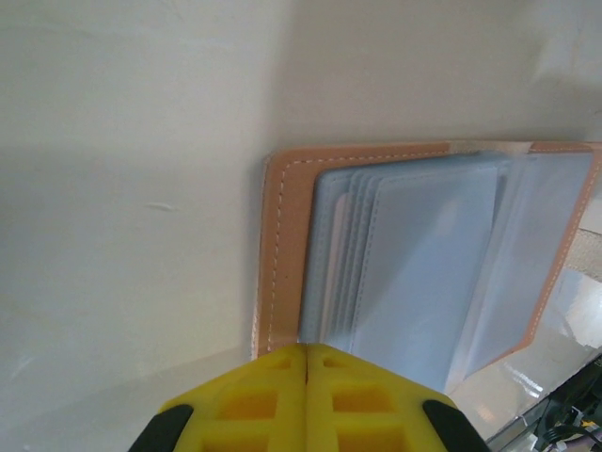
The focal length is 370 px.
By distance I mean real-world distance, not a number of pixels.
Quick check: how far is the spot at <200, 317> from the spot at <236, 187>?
approximately 1.2 in
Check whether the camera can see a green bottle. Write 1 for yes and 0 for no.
0
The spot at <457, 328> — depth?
approximately 5.3 in
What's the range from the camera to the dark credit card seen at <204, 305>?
not in view
